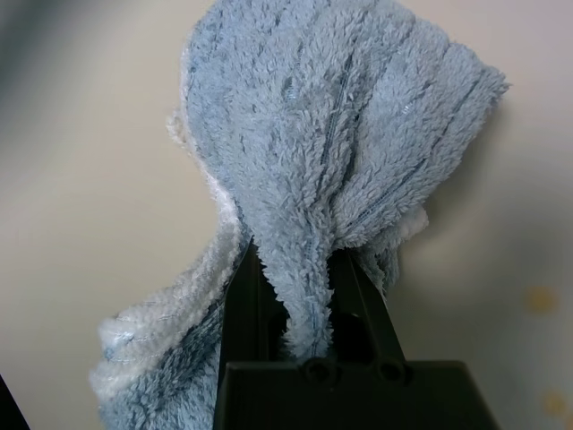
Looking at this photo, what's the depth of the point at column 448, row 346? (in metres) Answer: I'd say 0.166 metres.
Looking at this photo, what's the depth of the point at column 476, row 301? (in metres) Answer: I'd say 0.165 metres.
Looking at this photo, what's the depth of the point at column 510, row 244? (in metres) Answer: I'd say 0.163 metres.
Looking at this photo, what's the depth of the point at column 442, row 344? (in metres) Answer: I'd say 0.167 metres.
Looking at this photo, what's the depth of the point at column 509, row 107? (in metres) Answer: I'd say 0.170 metres.
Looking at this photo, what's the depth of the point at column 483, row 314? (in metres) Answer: I'd say 0.164 metres.
